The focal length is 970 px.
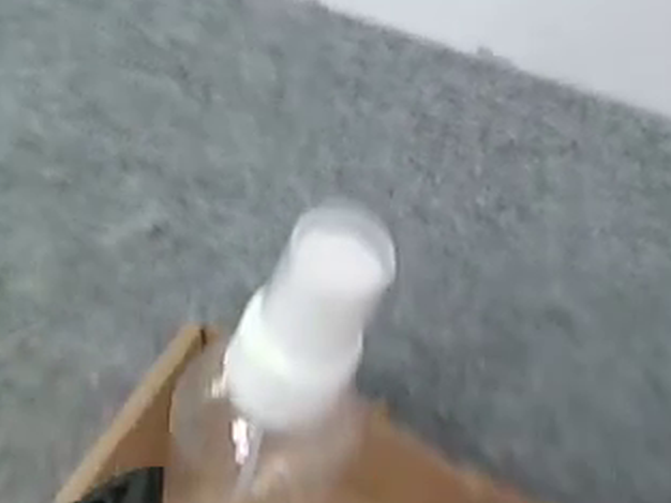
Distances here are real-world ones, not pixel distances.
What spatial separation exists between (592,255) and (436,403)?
0.111 meters

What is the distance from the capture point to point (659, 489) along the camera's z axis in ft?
1.362

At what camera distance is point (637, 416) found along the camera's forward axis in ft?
1.428

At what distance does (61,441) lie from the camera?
0.363m

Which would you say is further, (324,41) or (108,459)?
(324,41)

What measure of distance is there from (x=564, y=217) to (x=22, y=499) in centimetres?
27.9

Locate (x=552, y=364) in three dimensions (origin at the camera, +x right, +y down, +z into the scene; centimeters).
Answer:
(9.6, 5.1, 44.2)

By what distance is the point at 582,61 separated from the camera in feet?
1.733

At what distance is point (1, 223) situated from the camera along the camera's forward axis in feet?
1.354

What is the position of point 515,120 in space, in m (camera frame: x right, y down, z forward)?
(0.088, -0.064, 0.494)

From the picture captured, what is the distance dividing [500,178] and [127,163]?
0.178 m

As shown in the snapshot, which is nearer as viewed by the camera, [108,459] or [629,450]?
[108,459]

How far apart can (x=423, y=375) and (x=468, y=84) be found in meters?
0.156

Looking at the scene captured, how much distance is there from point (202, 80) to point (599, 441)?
0.248 m

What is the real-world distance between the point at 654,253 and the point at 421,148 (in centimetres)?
12.1

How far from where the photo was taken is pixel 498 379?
0.433 meters

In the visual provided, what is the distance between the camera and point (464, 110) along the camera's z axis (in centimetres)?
49.1

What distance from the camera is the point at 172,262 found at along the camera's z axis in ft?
1.380

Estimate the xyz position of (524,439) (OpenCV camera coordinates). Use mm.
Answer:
(80, 80, 418)

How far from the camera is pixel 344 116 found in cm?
47.9
